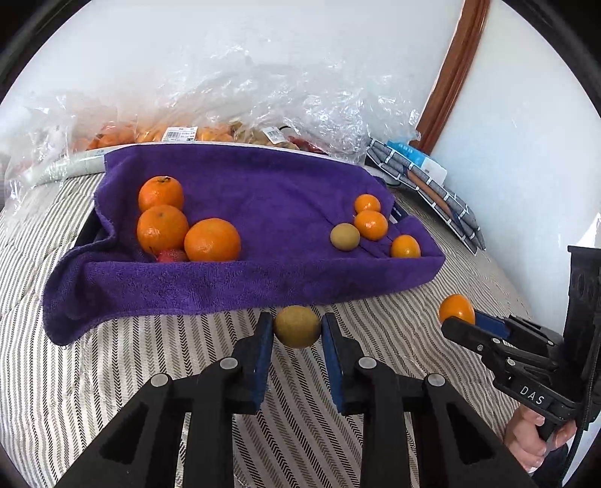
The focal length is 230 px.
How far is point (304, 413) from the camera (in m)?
0.11
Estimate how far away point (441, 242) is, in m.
0.32
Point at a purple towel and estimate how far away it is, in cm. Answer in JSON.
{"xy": [284, 200], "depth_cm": 25.3}
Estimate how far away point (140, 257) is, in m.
0.14
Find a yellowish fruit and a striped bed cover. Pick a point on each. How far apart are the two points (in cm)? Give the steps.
Yellowish fruit: at (297, 327), depth ~ 11.2 cm
Striped bed cover: at (318, 441), depth ~ 9.9 cm
Offset in the image plane ~ 6.8 cm
Depth offset = 11.2 - 9.9 = 1.3 cm
Total distance = sqrt(offset in the image plane**2 + depth offset**2) = sqrt(6.8**2 + 1.3**2) = 6.9 cm
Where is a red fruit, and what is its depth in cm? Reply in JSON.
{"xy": [169, 255], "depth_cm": 13.6}
